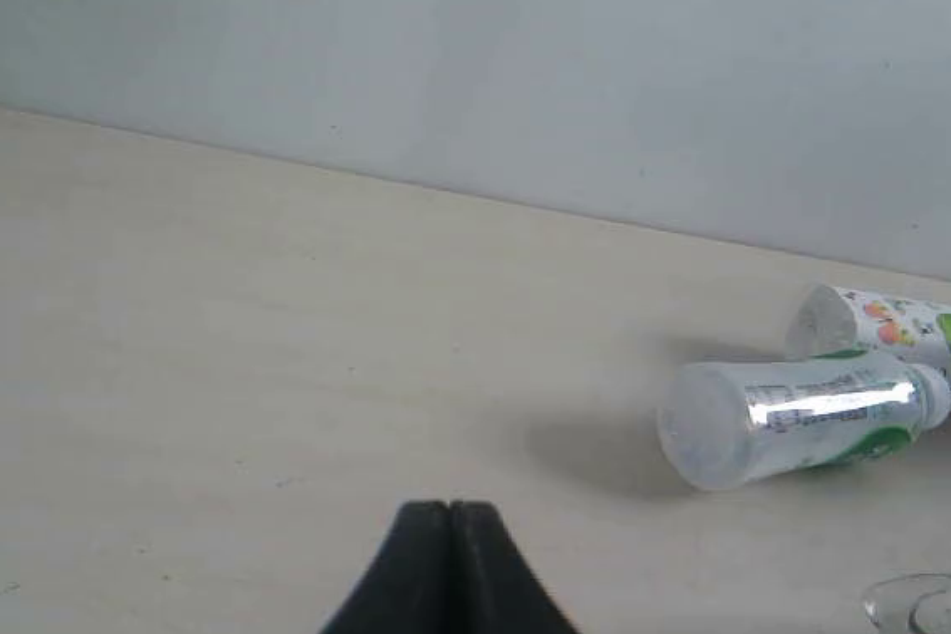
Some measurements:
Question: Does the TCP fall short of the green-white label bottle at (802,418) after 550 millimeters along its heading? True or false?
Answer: false

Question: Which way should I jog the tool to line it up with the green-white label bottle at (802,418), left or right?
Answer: right

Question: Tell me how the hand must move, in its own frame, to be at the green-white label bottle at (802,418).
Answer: right: 171 millimeters, down: 103 millimeters, forward: 264 millimeters

